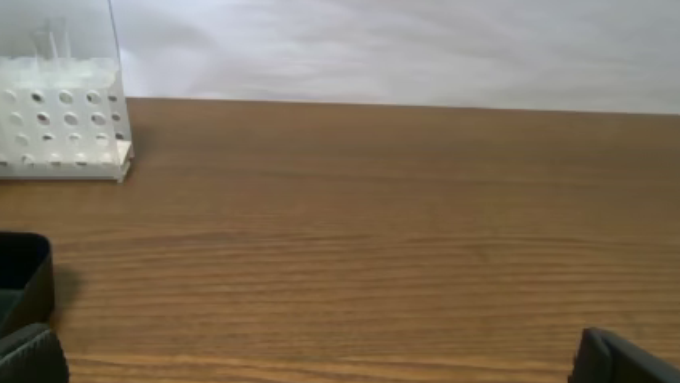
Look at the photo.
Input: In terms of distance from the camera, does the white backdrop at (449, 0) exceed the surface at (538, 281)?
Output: Yes.
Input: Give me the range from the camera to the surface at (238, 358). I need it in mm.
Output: 301 mm.
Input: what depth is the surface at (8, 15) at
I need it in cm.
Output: 55.9 cm.
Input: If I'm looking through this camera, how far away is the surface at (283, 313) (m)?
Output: 0.333 m.
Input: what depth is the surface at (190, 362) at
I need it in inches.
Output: 11.6 in.
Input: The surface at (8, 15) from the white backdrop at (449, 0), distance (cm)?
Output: 48.3 cm.
